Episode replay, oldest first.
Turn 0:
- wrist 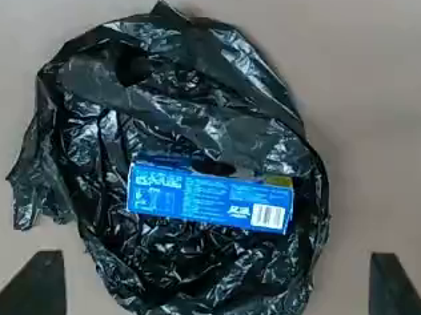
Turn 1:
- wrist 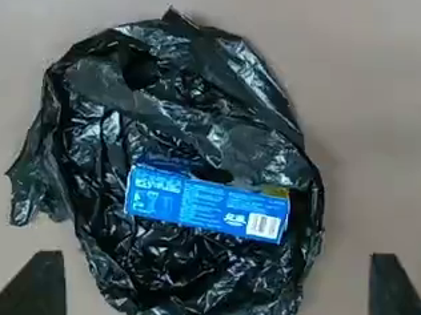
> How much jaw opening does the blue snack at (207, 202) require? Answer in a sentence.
The breadth of the blue snack at (207, 202) is about 0.051 m.
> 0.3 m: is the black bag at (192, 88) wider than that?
Yes
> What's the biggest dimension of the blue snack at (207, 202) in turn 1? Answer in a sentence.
The physical length of the blue snack at (207, 202) in turn 1 comes to roughly 0.177 m.
